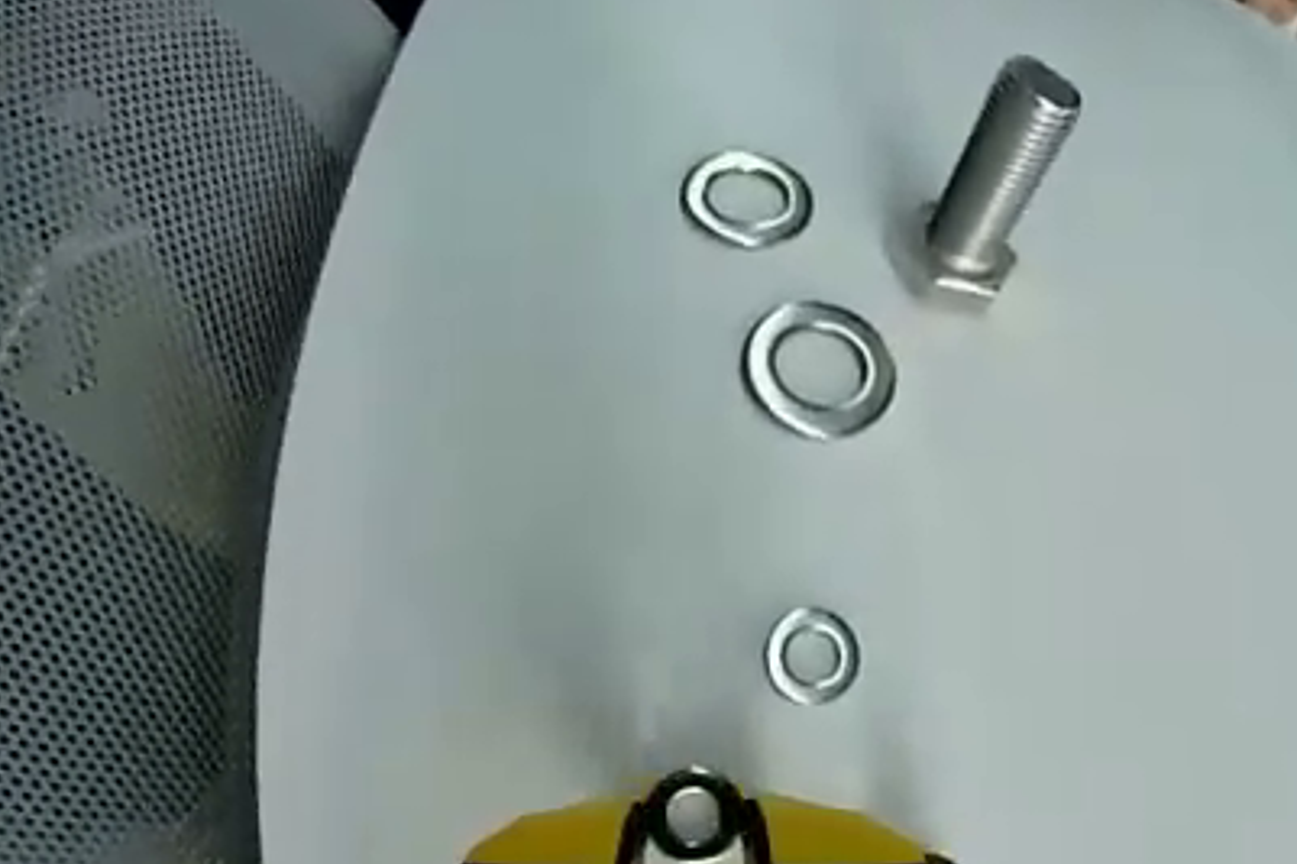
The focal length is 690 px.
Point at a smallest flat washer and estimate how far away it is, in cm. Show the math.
Pixel: (813, 655)
Endpoints: (811, 606), (811, 703)
Size in the image = 703 − 606 = 97 px
Physical size ≈ 2.0 cm
Distance = focal length × physical size ÷ size in the image = 690 × 2.0 ÷ 97 = 14.2 cm
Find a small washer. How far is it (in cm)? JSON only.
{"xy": [693, 817], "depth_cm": 12.4}
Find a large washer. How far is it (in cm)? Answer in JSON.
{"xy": [819, 367], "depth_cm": 15.6}
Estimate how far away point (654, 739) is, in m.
0.13
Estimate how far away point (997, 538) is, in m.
0.14
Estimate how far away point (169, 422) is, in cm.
15.5
